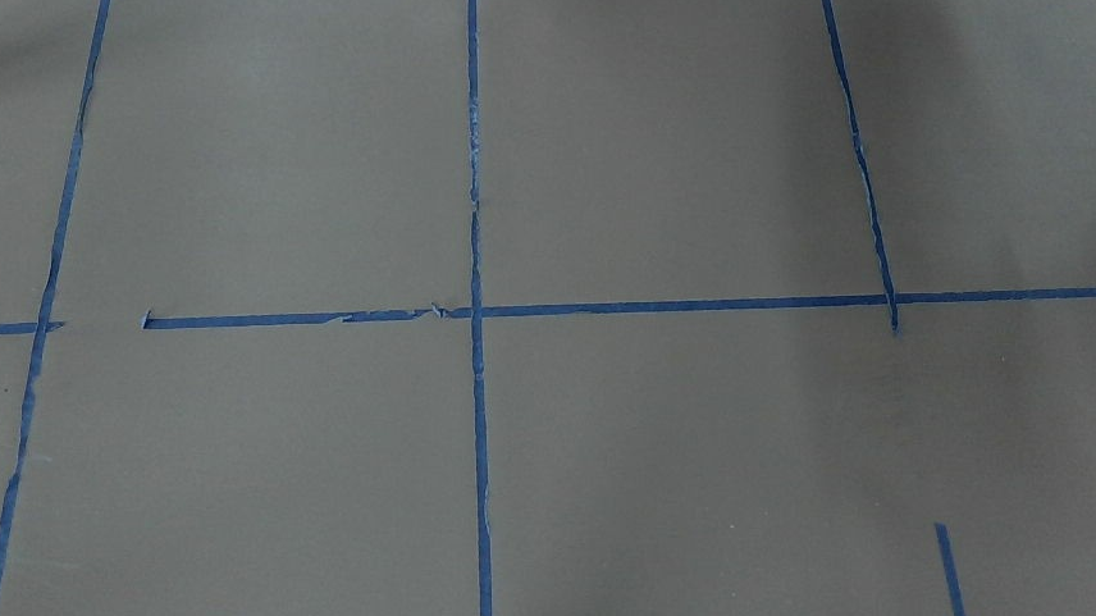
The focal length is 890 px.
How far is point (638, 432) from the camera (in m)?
0.794
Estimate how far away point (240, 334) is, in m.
0.817
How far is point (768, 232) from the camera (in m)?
0.883
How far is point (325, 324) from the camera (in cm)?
82.2
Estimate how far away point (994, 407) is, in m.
0.818
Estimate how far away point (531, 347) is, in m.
0.823
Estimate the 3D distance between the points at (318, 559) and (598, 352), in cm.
30.0
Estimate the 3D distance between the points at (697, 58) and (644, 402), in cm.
38.2
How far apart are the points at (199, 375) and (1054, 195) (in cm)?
86.3
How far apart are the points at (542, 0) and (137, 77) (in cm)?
43.5
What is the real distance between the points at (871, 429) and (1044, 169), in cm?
34.9
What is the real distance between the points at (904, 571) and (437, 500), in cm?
40.1
